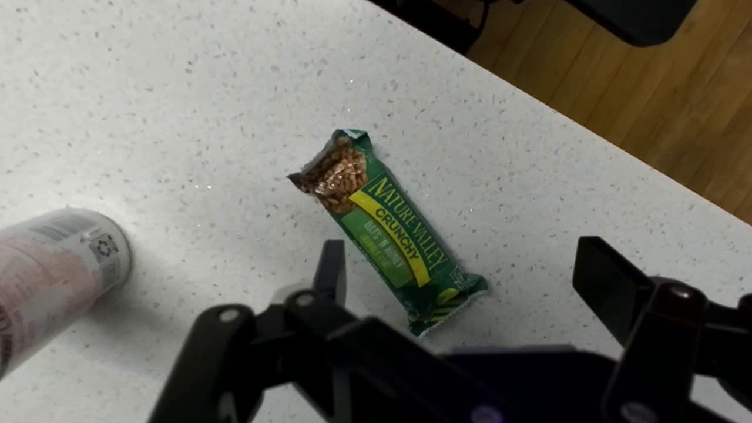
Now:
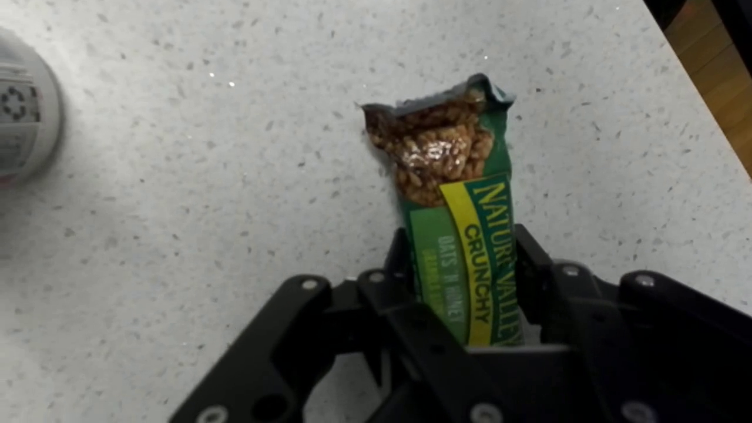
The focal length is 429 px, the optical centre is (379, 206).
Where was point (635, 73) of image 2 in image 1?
[445, 79]
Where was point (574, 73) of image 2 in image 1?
[406, 96]
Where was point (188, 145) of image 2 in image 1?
[200, 230]
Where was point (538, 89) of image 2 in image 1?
[388, 115]
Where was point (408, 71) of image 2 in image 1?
[306, 137]
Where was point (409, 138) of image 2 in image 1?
[320, 180]
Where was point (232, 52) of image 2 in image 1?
[202, 169]
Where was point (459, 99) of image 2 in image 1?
[333, 147]
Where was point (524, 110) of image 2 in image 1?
[386, 130]
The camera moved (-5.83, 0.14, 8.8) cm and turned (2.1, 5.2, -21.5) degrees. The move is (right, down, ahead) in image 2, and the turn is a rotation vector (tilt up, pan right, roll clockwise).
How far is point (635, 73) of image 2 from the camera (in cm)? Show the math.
Match in image 1: (445, 79)
Lens distortion: small
With the camera's turn undone = (445, 79) rotated by (-2.1, -5.2, 21.5) degrees = (444, 122)
Shift in x = 444 - 635 = -191 px
Pixels from centre = 444 - 379 = 65 px
Depth = (focal length · move right - pixels from centre · move ahead) / shift = (429 · (-5.83) - 65 · 8.8) / (-191) = (-2501.07 - 572) / (-191) = -3073.07 / (-191) = 16.1 cm
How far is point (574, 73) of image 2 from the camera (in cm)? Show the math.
Match in image 1: (406, 96)
Lens distortion: small
With the camera's turn undone = (406, 96) rotated by (-2.1, -5.2, 21.5) degrees = (403, 123)
Shift in x = 403 - 574 = -171 px
Pixels from centre = 403 - 379 = 24 px
Depth = (focal length · move right - pixels from centre · move ahead) / shift = (429 · (-5.83) - 24 · 8.8) / (-171) = (-2501.07 - 211.2) / (-171) = -2712.27 / (-171) = 15.9 cm
